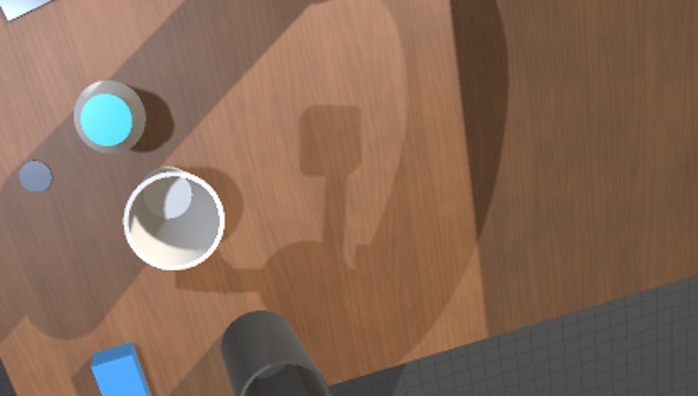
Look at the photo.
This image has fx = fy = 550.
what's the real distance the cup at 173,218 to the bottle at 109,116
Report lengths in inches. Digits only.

5.8

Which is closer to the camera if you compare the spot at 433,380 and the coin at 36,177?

coin at 36,177

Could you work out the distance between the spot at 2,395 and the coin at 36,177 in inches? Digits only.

33.9

